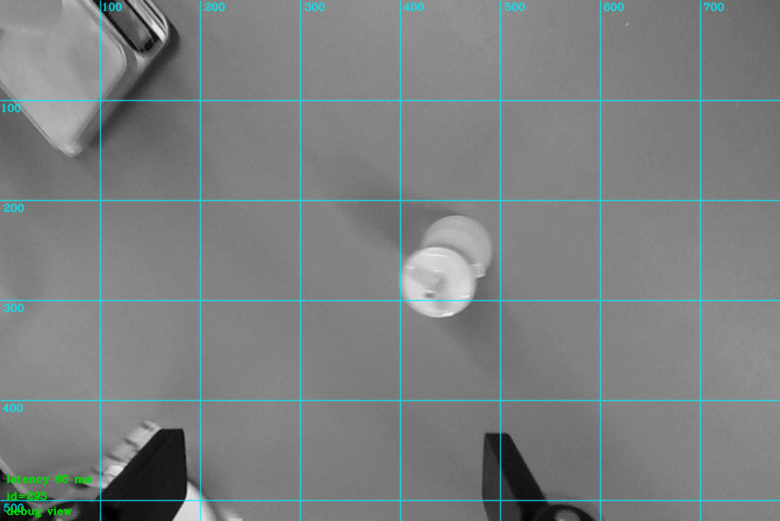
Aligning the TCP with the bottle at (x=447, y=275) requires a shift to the right.
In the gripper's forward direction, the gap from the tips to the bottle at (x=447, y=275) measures 8 inches.
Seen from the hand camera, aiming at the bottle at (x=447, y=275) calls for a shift up.
